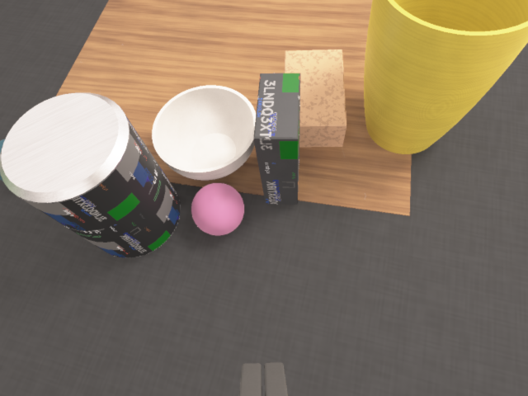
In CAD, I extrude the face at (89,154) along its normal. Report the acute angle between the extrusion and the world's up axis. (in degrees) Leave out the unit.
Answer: 0
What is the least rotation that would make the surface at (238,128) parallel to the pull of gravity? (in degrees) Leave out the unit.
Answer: 43
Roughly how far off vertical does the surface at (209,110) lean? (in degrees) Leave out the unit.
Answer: 31
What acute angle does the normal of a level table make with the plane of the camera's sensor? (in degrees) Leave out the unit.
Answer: 64
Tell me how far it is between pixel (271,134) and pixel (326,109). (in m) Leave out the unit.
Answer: 0.10
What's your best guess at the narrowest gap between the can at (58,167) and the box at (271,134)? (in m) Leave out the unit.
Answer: 0.07
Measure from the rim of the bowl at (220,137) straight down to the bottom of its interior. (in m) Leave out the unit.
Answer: 0.04
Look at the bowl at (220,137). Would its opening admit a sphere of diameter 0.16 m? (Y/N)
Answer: N.
